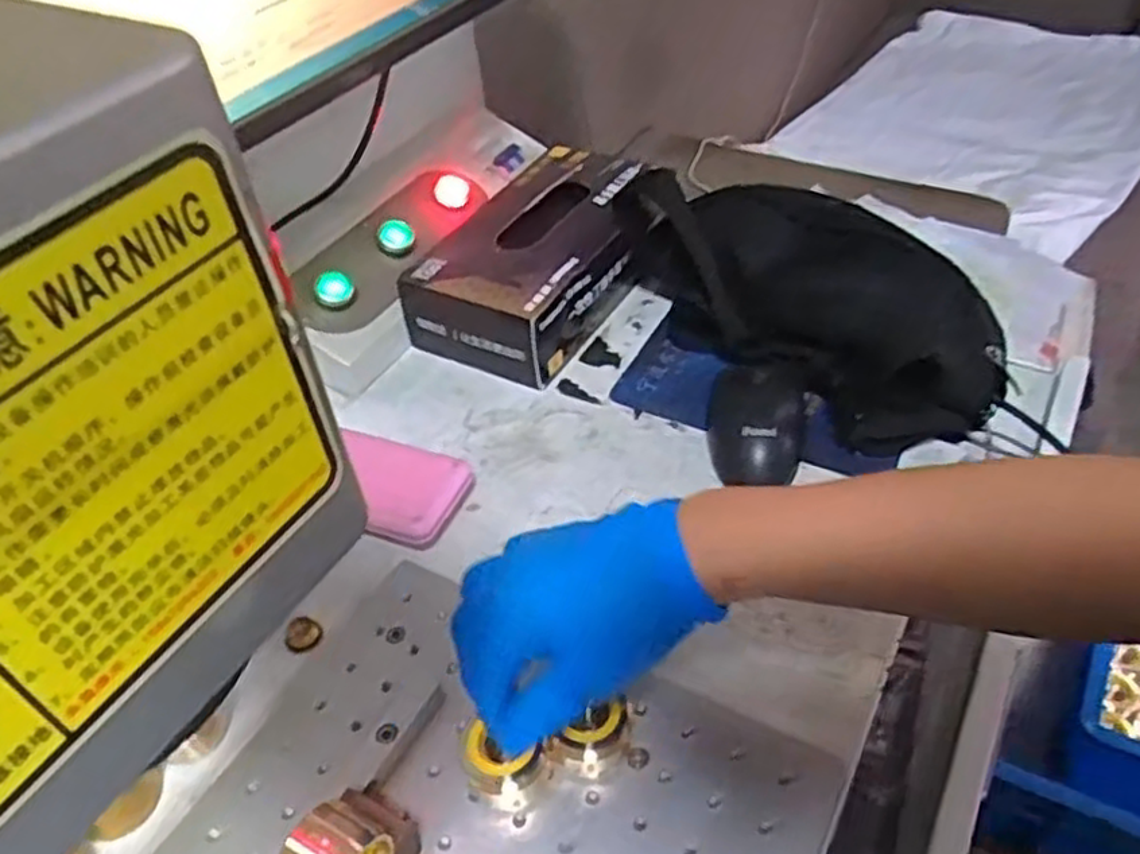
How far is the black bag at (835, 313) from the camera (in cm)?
61.4
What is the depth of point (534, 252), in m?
0.648
